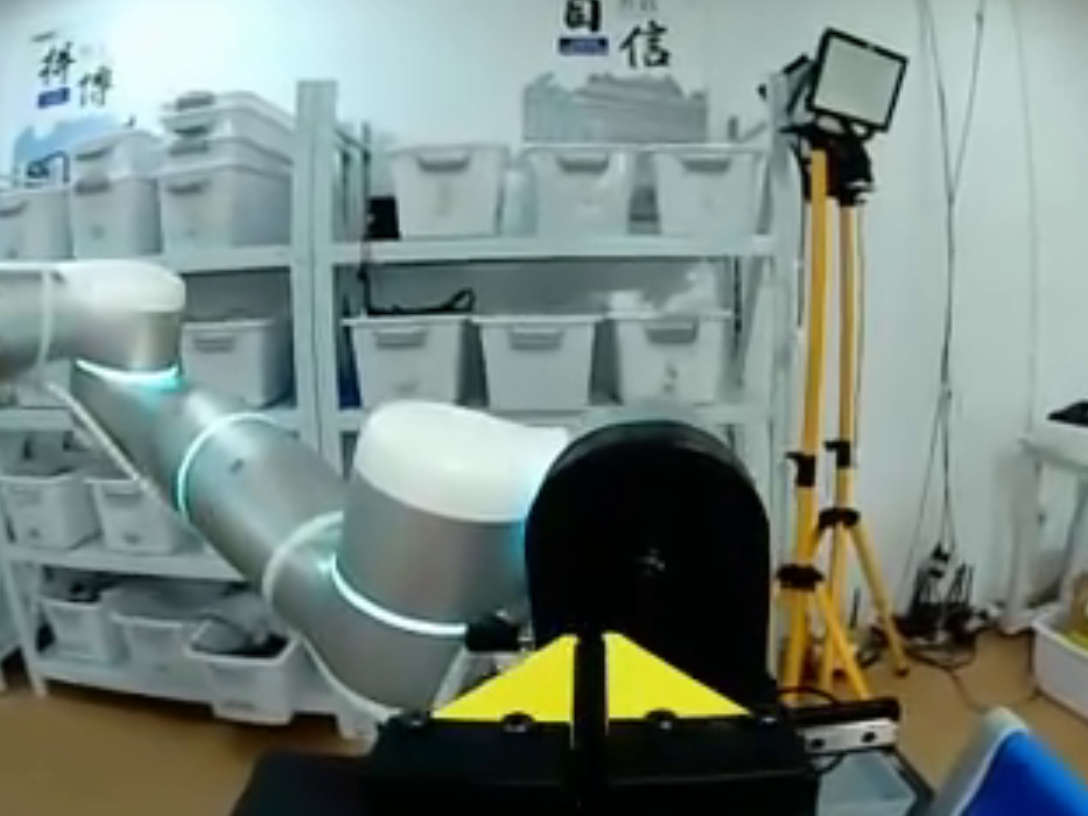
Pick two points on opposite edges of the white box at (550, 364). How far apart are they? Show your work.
Real size ≈ 23.7 cm
Opposite edges: (488, 364), (589, 364)
Size in pixels = 589 - 488 = 101 px
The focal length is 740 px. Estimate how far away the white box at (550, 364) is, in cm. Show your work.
Distance = focal length · real size / size in pixels = 740 · 23.7 / 101 = 173.6 cm
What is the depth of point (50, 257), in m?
1.70
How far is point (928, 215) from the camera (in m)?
2.39
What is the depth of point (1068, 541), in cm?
228.0
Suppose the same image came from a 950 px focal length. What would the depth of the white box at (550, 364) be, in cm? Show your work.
Distance = focal length · real size / size in pixels = 950 · 23.7 / 101 = 222.9 cm
